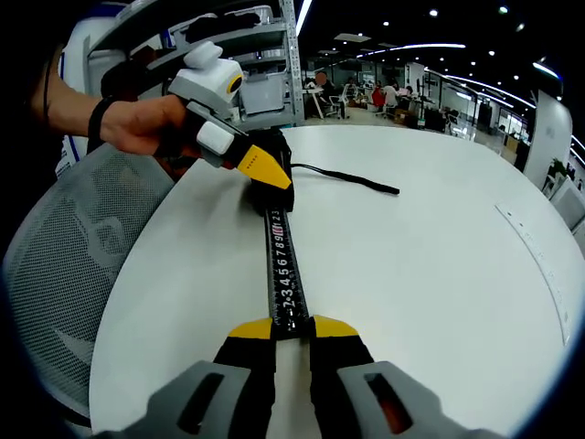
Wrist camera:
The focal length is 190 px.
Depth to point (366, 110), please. Maybe 176.4 inches.
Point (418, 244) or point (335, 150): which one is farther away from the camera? Point (335, 150), it's more distant.
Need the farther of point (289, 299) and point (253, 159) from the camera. Point (253, 159) is deeper.
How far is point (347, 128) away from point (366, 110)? ~207.8 inches
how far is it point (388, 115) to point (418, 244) 203.4 inches
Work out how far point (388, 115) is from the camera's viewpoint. Its depth is about 154.3 inches.
